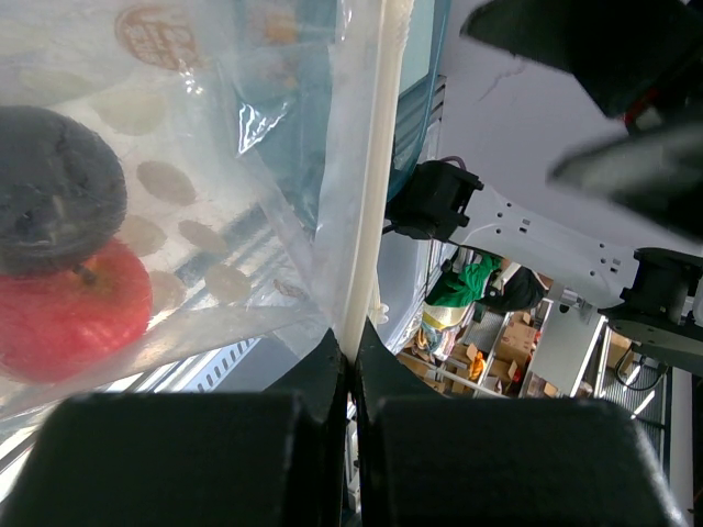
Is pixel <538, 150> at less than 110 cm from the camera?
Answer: yes
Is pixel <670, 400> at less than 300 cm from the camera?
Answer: no
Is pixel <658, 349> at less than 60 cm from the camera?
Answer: yes
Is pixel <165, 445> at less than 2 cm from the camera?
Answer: no
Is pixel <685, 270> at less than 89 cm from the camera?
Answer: yes
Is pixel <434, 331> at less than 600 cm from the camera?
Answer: yes
